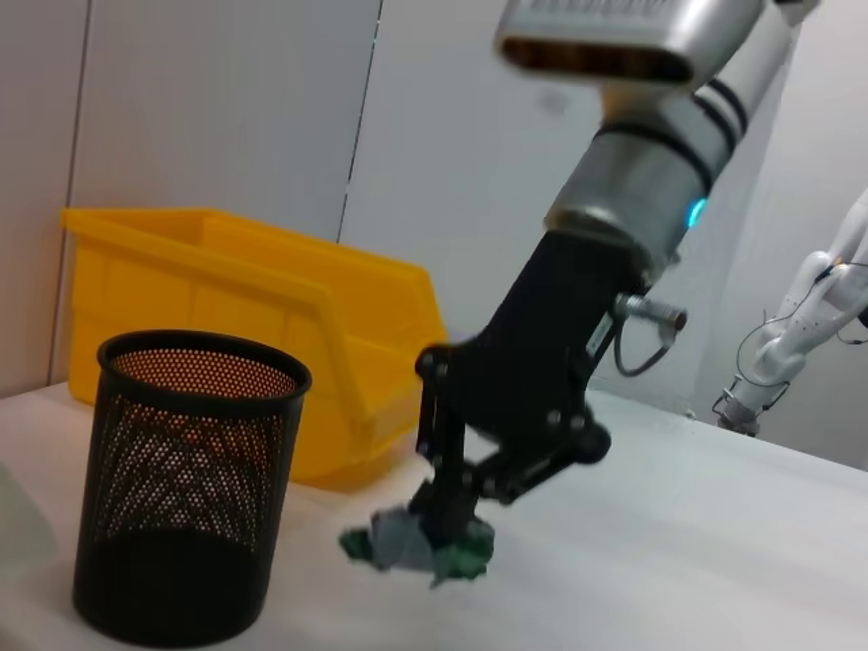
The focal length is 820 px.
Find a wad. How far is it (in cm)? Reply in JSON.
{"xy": [414, 543], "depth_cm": 33.0}
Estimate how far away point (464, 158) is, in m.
0.85
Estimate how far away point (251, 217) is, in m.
0.72
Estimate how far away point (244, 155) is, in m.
0.69
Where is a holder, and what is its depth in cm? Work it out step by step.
Position in the image: (185, 482)
Edges: (85, 479), (282, 501)
Apparent size = √((282 − 85)² + (501 − 479)²) = 198 px
Physical size ≈ 7.6 cm
Distance from the camera = focal length × physical size / apparent size = 820 × 7.6 / 198 = 31.5 cm
